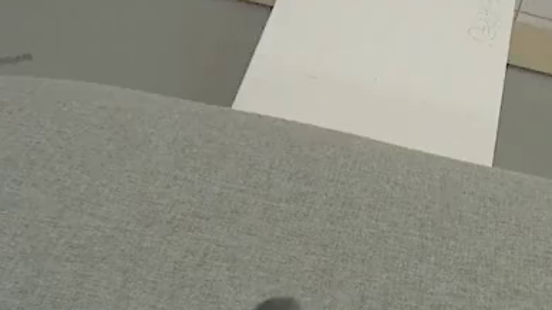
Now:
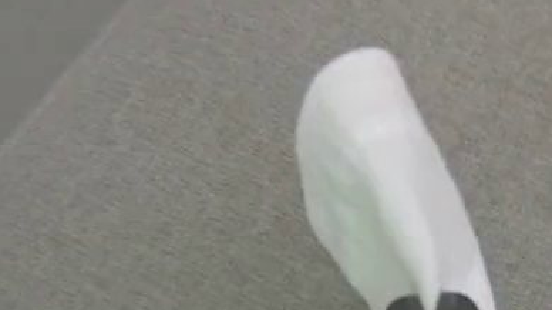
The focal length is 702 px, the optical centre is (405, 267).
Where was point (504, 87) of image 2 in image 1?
[48, 258]
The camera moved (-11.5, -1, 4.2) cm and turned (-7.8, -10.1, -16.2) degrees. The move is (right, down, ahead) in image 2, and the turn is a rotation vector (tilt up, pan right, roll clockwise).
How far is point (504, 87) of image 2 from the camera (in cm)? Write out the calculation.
Same point in image 1: (48, 258)
Lens distortion: small
Without the rotation = (48, 258) rotated by (7.8, 10.1, 16.2) degrees = (214, 88)
Parallax in x = 214 - 504 = -290 px
Pixels from centre = 214 - 405 = -191 px
Depth = (focal length * move right - pixels from centre * move ahead) / parallax = (702 * (-11.5) - (-191) * 4.2) / (-290) = (-8073 - (-802.2)) / (-290) = -7270.8 / (-290) = 25.1 cm
